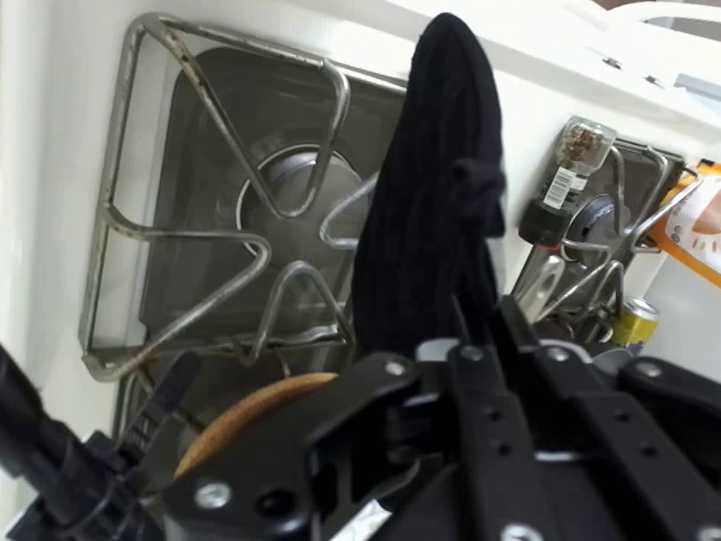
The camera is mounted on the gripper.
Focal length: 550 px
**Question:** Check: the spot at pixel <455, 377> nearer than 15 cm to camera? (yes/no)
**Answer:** Yes

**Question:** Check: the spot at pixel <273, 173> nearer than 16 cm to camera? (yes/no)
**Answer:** No

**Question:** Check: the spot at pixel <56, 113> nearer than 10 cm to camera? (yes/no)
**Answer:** No

